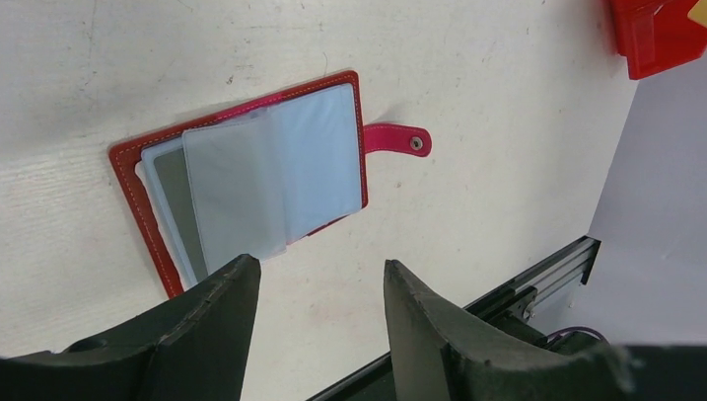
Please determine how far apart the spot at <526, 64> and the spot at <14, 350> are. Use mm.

453 mm.

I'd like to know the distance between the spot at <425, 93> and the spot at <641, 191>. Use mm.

530 mm.

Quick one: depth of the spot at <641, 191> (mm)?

688 mm.

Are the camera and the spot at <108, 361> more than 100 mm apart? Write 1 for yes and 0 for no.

0

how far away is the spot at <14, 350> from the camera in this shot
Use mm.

206 mm.

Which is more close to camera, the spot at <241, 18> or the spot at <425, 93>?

The spot at <241, 18>.

